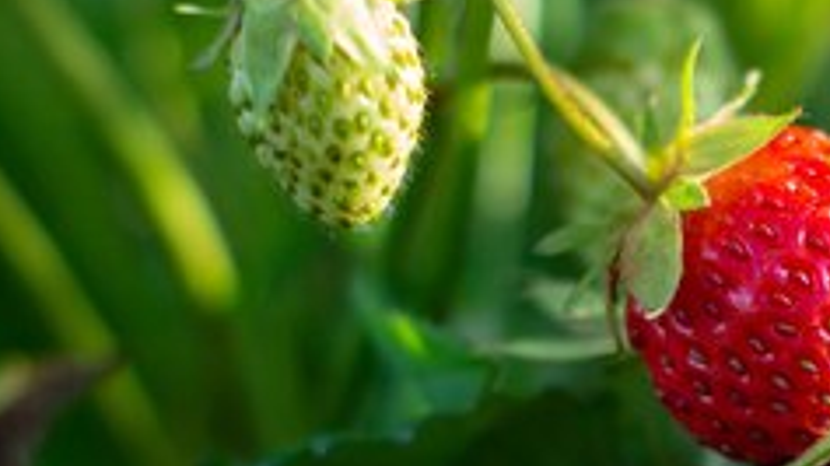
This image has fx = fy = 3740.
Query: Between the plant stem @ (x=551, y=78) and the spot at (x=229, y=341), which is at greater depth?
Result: the spot at (x=229, y=341)
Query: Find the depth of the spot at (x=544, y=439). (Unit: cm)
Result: 37.6 centimetres
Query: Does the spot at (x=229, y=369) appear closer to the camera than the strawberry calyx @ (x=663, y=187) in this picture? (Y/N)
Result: N
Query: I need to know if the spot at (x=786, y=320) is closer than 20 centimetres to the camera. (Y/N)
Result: N
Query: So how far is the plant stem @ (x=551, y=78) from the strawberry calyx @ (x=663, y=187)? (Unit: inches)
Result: 0.6 inches
